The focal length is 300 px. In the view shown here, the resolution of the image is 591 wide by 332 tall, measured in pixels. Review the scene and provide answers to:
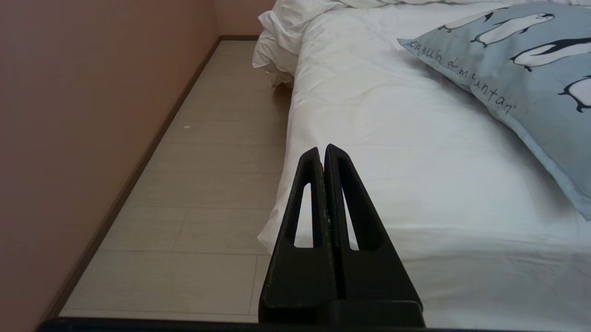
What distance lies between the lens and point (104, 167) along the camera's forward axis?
3.590 ft

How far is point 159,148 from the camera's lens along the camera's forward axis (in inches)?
57.07

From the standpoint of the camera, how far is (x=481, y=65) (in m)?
0.567

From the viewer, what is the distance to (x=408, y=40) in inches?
30.26

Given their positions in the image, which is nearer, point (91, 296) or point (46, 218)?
point (46, 218)

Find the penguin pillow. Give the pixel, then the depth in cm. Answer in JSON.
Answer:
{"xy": [521, 68], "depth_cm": 50.0}

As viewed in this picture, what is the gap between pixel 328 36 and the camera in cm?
90.9

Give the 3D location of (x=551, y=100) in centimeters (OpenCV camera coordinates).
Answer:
(38.7, -10.5, 44.5)

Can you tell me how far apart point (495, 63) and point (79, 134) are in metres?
1.169

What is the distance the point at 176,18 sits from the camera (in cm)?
167.5

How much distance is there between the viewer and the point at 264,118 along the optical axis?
1624 mm

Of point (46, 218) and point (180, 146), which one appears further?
point (180, 146)

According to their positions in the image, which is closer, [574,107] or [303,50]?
[574,107]

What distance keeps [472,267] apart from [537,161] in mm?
213

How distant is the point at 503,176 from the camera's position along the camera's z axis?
467 millimetres

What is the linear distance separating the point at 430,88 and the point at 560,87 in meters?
0.249

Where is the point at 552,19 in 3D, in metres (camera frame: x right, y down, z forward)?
(0.477, -0.280, 0.546)

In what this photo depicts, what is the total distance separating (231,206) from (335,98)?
70.4 cm
